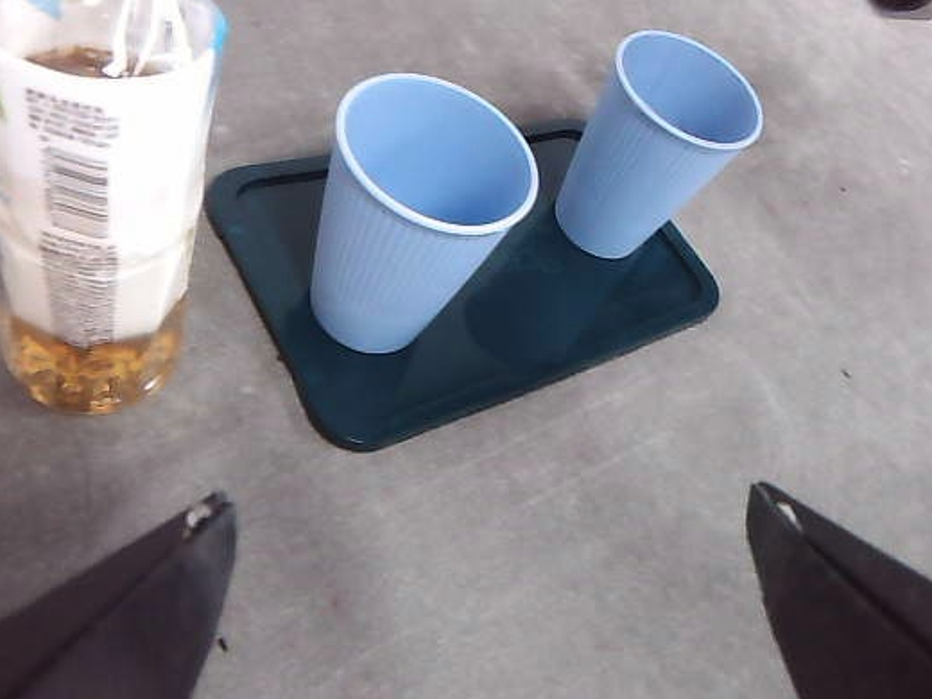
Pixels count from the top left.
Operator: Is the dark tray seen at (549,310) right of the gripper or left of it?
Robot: right
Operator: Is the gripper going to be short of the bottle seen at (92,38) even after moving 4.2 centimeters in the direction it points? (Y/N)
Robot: Y.
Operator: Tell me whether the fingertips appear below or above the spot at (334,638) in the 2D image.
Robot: Above.
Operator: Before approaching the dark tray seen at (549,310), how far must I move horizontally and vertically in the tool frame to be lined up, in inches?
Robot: right: 1.1 / down: 3.1
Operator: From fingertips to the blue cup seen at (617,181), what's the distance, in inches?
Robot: 12.7
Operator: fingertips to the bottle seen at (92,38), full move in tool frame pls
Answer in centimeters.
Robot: left: 9.7 / up: 6.5 / forward: 10.2
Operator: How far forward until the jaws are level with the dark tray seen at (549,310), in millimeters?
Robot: 304
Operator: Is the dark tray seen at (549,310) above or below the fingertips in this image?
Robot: Above.
